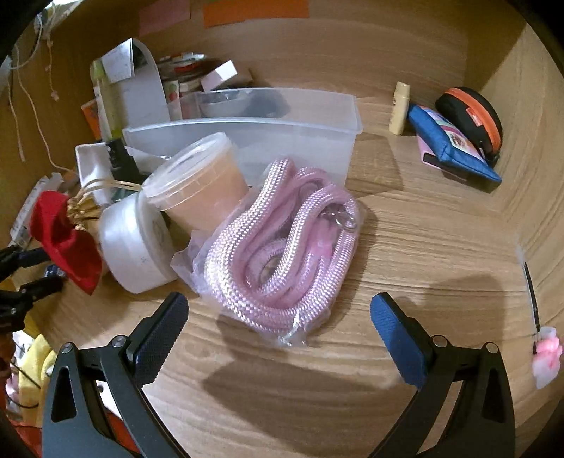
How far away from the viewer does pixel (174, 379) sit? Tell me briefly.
Estimated at 0.097 m.
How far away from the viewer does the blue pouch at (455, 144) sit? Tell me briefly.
Estimated at 0.192 m.
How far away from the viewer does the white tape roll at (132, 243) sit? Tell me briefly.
Estimated at 0.099 m.
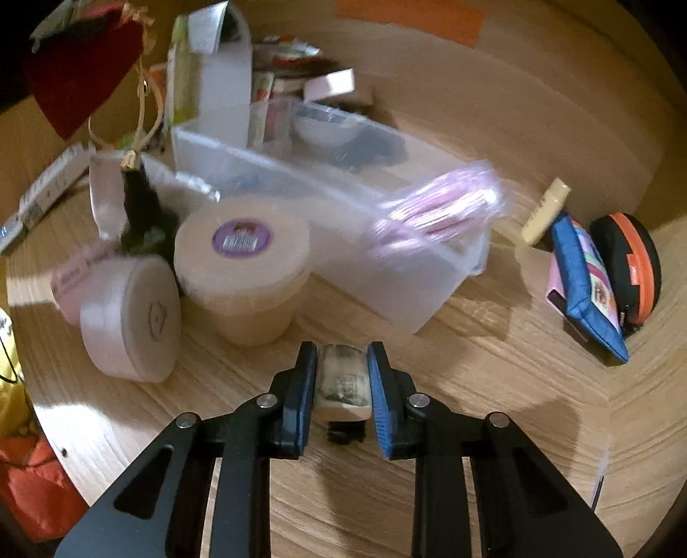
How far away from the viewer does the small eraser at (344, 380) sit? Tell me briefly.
Estimated at 0.104 m.
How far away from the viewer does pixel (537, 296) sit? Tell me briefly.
Estimated at 0.228 m.
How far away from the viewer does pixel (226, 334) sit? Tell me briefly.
Estimated at 0.135 m.
